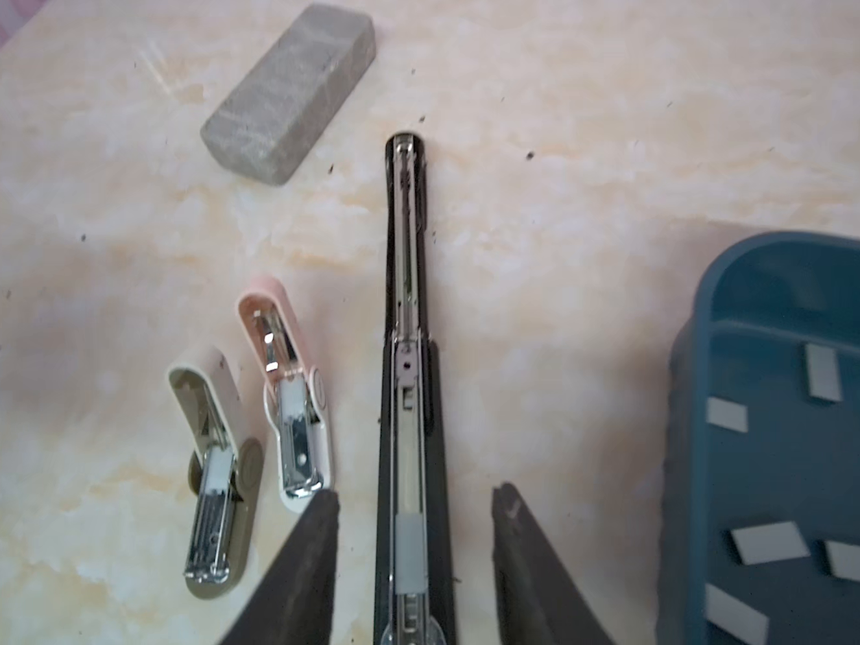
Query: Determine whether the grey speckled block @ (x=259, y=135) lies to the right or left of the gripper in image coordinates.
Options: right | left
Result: left
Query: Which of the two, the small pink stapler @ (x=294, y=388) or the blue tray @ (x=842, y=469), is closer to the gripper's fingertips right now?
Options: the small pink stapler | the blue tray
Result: the small pink stapler
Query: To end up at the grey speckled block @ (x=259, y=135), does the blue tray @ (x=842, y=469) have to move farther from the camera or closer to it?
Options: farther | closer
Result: farther
